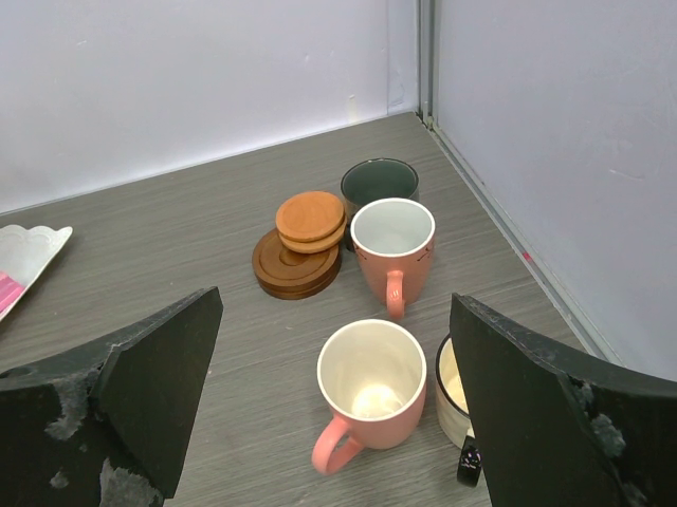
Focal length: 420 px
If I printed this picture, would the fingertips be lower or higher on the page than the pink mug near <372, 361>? higher
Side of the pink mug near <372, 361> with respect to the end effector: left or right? right
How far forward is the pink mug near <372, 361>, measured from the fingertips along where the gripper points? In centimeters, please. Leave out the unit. 7.6
